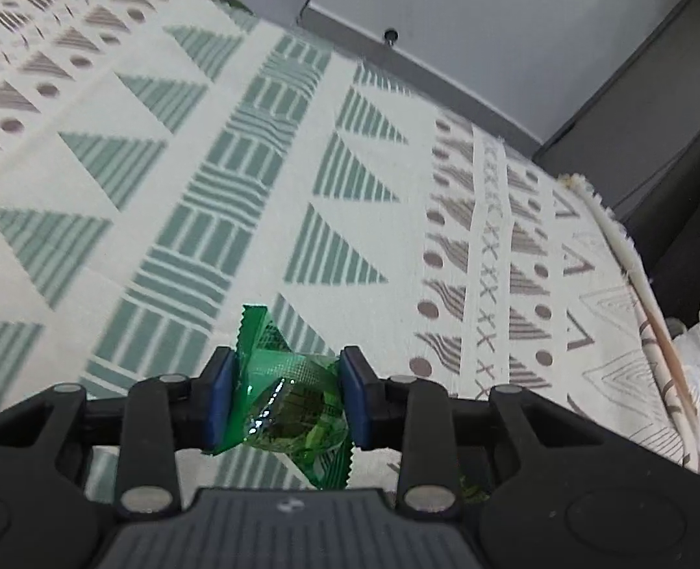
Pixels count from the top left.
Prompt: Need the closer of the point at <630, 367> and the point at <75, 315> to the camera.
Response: point at <75, 315>

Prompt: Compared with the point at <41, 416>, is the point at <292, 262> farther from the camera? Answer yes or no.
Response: Yes.

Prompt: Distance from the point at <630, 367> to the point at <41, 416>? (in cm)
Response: 45.1

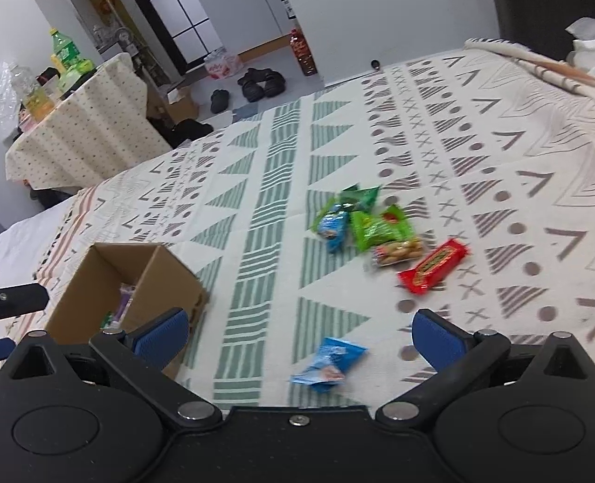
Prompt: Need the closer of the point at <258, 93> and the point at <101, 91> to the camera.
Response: point at <101, 91>

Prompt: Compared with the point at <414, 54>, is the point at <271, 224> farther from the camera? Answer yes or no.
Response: No.

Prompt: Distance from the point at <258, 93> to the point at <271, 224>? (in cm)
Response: 163.6

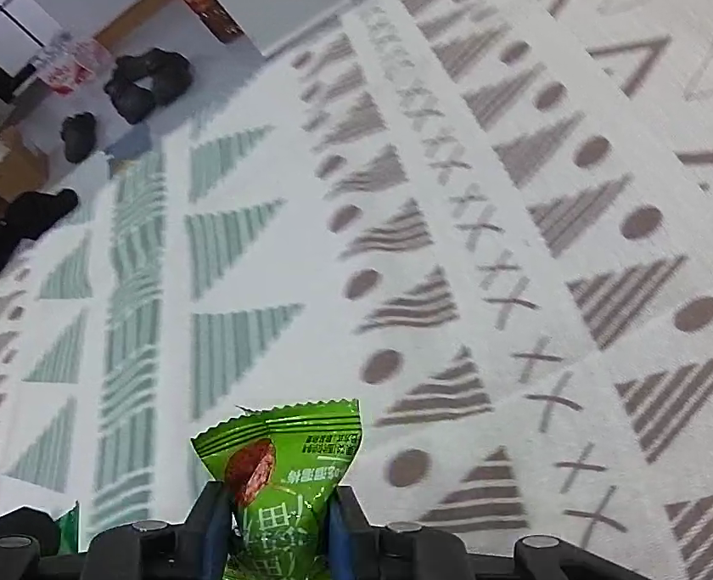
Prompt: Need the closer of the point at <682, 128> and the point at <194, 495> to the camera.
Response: point at <682, 128>

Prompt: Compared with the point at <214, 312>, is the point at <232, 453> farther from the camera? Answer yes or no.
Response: No.

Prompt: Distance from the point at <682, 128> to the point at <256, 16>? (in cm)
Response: 131.1

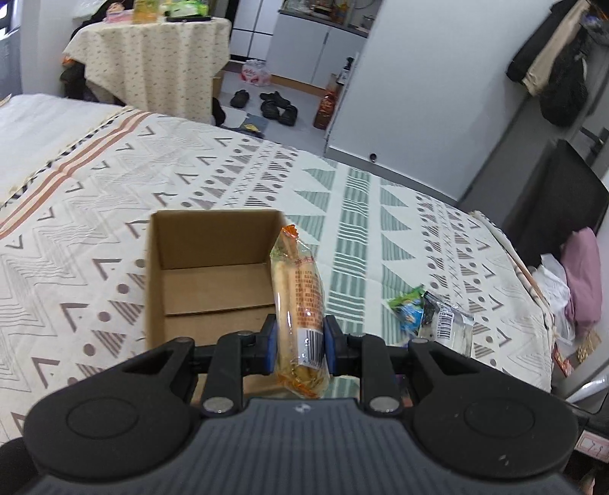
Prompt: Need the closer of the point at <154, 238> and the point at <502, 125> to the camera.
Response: point at <154, 238>

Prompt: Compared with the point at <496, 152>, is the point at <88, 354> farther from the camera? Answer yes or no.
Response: No.

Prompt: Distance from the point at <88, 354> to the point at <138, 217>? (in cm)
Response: 22.5

